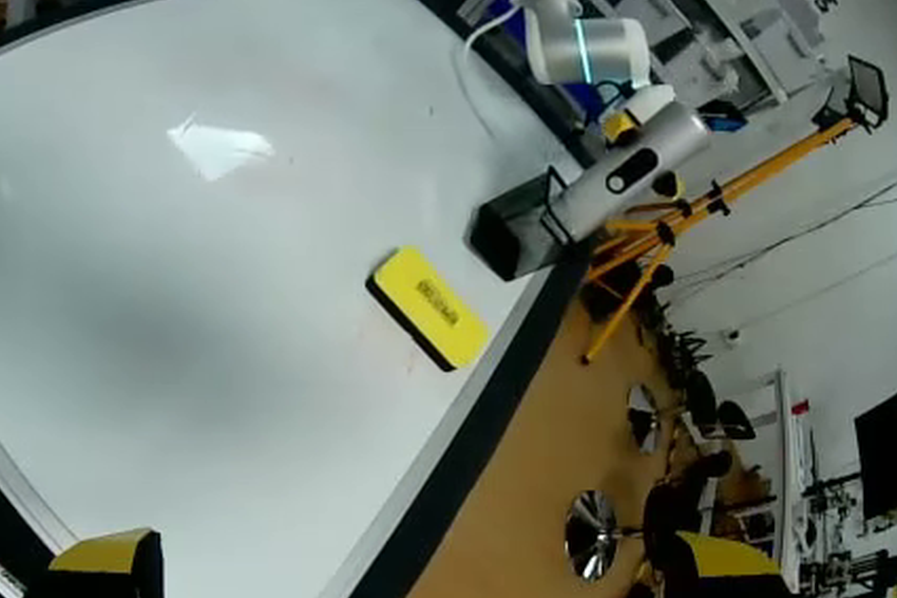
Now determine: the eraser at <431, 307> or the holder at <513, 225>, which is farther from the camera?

the holder

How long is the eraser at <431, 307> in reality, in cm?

11.4 cm

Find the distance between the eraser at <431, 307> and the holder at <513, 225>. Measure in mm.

141 mm

